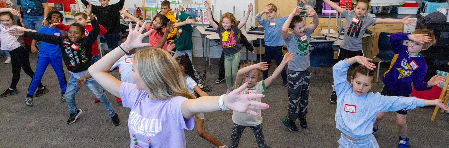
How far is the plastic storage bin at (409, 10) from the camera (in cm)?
530.5
